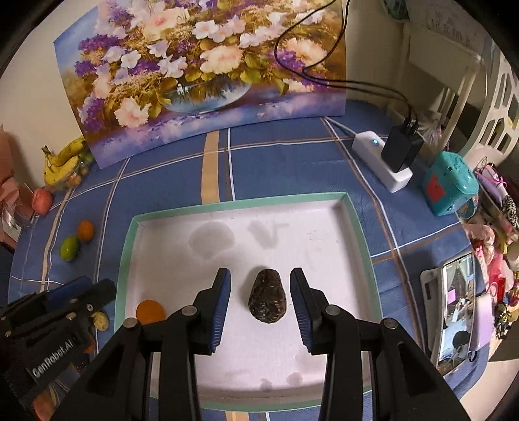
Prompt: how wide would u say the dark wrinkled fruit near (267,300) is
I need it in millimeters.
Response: 35 mm

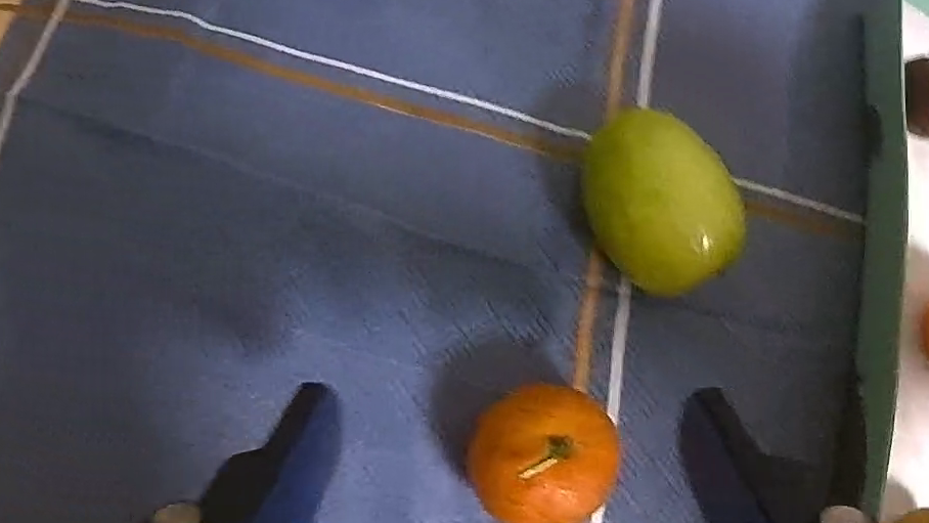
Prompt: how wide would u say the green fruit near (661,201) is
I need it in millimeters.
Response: 38 mm

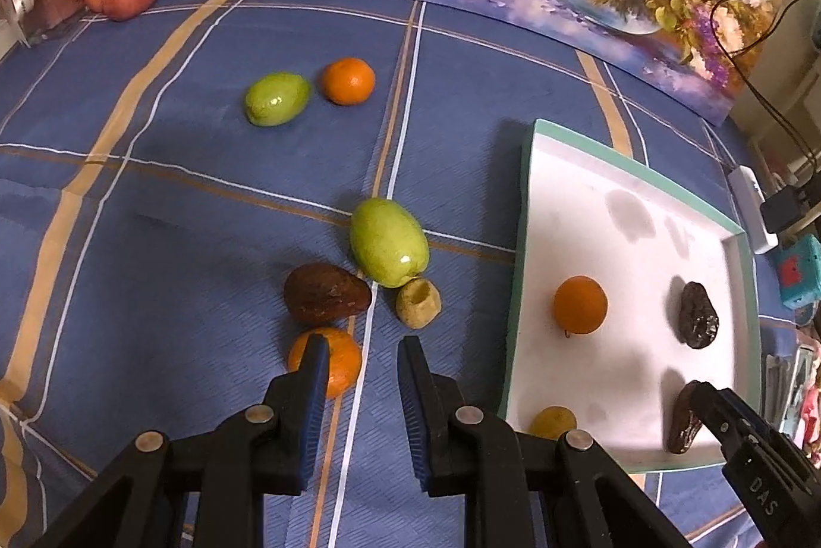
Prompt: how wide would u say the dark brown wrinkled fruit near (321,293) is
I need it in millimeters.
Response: 40 mm

